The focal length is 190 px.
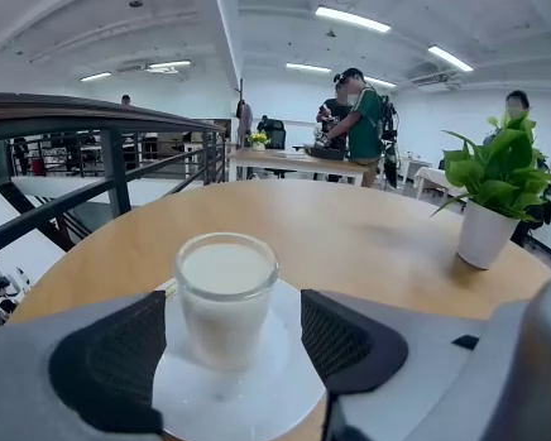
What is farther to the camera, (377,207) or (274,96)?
(274,96)

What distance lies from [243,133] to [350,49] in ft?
14.517

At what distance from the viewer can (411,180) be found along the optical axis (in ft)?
18.542

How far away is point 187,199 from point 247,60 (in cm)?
632.7

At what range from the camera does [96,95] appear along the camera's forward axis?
156.76 inches

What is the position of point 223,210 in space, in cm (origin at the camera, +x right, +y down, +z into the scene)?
(-10.2, -1.9, 36.4)

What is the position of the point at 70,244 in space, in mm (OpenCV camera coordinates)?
(-4585, 714, 2864)

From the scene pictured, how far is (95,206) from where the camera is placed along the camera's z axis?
3.030 meters

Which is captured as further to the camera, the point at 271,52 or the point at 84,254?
the point at 271,52

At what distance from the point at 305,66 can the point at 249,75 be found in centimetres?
178.6

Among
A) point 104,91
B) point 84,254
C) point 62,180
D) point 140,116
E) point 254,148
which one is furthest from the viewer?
point 104,91

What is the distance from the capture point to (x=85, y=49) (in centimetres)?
226.3

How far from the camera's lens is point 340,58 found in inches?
175.44

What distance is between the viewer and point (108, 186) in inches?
16.20

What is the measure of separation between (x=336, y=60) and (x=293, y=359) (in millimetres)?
6777

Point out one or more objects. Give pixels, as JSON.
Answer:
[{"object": "dish", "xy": [239, 393]}, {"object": "cup", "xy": [225, 305]}]

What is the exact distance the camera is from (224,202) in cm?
40.4

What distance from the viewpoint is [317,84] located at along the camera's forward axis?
533.9cm
